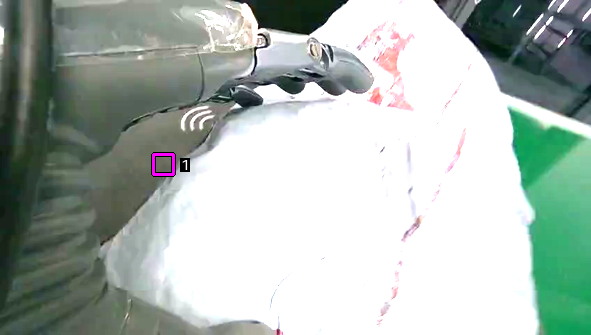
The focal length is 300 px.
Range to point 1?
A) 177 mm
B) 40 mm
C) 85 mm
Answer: A
